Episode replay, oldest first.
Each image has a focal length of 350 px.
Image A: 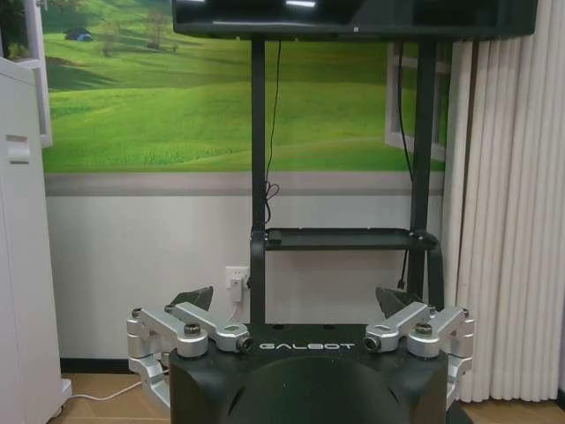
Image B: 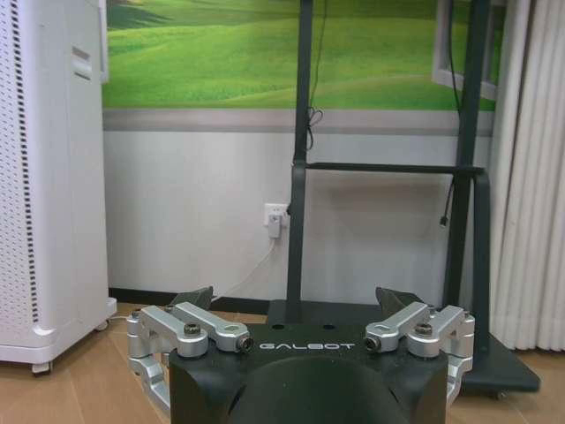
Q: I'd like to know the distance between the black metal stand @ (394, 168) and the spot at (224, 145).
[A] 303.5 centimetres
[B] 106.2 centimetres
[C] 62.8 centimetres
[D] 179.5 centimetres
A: [C]
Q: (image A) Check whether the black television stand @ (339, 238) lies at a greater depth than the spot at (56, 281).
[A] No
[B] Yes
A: [A]
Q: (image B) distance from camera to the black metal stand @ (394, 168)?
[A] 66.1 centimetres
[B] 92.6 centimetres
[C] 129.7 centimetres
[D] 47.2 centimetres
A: [B]
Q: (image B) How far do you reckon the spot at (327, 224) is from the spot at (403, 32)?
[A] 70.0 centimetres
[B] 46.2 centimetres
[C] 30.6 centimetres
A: [A]
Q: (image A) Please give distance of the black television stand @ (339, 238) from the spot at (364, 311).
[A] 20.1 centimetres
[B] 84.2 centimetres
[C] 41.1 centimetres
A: [C]
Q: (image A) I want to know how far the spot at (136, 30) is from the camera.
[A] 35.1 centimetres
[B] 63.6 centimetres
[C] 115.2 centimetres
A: [C]
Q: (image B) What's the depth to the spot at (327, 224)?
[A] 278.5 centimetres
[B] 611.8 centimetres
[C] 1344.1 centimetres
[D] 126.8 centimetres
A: [D]
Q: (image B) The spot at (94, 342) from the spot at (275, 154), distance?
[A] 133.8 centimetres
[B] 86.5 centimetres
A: [B]
